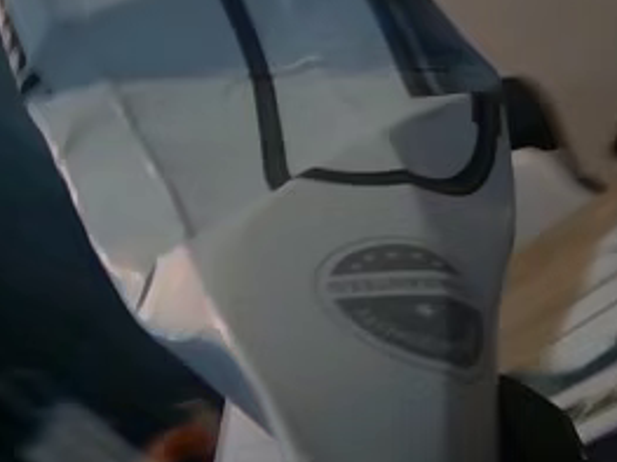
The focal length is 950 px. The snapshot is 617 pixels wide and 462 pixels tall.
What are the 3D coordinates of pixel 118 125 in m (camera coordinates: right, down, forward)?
(-0.020, -0.011, 0.102)

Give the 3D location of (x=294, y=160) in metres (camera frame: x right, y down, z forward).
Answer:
(-0.001, -0.007, 0.089)

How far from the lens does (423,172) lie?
0.263 feet

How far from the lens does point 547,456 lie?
0.228ft

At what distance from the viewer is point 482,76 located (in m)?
0.093

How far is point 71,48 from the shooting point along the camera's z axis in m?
0.108

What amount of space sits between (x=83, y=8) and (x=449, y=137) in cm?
4.7

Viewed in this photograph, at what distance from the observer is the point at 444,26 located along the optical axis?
0.098 meters

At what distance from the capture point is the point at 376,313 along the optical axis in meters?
0.070

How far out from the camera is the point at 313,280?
0.243 feet

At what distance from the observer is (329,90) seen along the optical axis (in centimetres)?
9.3

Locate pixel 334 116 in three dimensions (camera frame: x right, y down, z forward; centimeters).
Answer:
(0.3, -1.1, 9.1)

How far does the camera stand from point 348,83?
93mm
